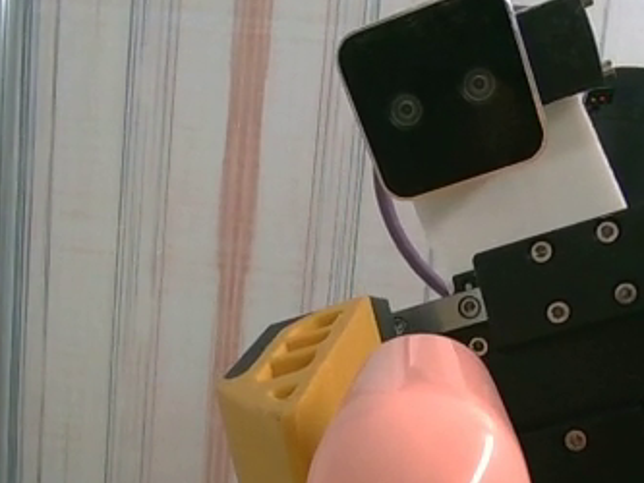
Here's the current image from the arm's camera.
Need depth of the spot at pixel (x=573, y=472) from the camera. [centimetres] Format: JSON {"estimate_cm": 16.5}
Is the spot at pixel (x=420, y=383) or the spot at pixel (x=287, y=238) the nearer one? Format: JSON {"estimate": "spot at pixel (x=420, y=383)"}
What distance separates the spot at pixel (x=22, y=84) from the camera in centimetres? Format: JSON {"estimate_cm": 80.5}
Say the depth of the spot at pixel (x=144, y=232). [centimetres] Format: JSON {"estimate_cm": 78.5}
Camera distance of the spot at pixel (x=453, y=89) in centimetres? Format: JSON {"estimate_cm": 18.1}
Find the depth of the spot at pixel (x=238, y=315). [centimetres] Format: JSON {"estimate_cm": 76.7}
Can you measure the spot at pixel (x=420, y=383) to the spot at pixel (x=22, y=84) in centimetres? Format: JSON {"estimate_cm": 81.1}
